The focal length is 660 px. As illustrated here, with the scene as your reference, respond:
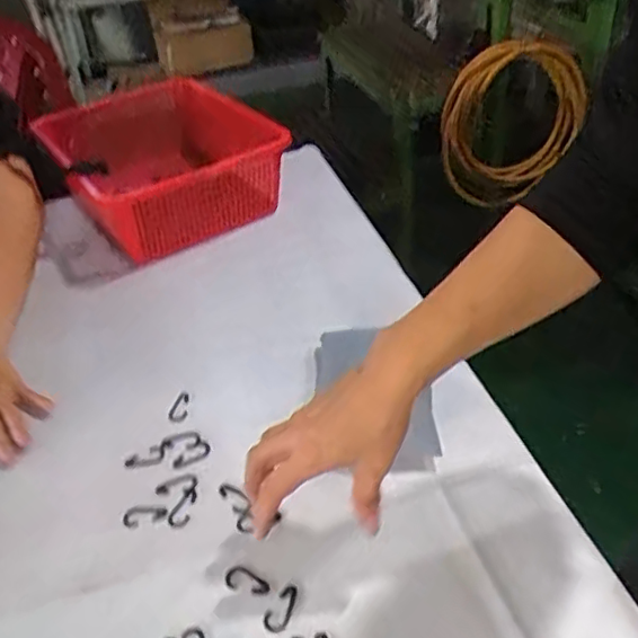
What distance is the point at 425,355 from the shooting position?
1.394 feet

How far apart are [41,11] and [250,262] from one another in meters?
1.964

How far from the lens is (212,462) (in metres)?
0.599

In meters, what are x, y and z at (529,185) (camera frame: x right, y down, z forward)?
(0.499, -0.317, 1.577)

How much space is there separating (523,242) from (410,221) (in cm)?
126.1

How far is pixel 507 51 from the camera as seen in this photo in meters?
1.401

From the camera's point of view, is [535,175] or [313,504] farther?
[535,175]

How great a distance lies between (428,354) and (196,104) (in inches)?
30.05

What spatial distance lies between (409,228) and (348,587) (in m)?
1.254

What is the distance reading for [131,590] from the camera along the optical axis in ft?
1.705

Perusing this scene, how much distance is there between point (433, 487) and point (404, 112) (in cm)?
128.3

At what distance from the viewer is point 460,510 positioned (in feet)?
1.785

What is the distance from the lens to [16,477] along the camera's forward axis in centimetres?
59.3

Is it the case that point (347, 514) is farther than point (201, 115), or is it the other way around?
point (201, 115)

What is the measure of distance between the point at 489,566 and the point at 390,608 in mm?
83

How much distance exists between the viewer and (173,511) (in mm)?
564

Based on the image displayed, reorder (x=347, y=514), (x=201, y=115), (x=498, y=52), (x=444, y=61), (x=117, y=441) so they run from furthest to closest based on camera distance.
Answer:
1. (x=444, y=61)
2. (x=498, y=52)
3. (x=201, y=115)
4. (x=117, y=441)
5. (x=347, y=514)

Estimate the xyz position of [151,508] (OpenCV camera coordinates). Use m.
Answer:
(-0.142, 0.161, 0.564)

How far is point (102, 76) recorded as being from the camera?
7.849 ft

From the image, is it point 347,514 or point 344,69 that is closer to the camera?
point 347,514

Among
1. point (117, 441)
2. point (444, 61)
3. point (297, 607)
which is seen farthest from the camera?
point (444, 61)

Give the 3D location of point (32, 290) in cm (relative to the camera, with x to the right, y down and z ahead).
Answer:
(-33.9, -3.4, 78.4)

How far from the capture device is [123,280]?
819 millimetres
